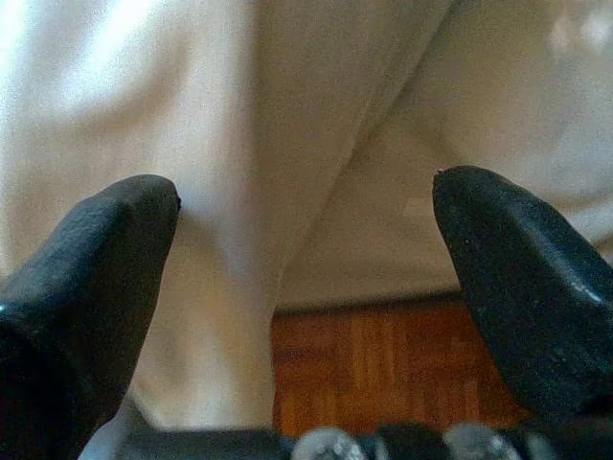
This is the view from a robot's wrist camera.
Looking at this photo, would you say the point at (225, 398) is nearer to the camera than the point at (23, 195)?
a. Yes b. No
b
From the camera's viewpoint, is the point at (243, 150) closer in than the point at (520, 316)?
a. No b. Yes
a
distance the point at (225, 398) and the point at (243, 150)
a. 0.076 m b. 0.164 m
a
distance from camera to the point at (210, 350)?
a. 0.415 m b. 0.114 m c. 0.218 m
b
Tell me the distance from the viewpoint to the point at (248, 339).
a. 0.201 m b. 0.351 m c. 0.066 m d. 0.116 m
d
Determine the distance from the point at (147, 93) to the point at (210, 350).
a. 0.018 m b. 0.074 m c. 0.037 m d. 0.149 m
b
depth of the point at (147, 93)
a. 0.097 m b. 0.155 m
a
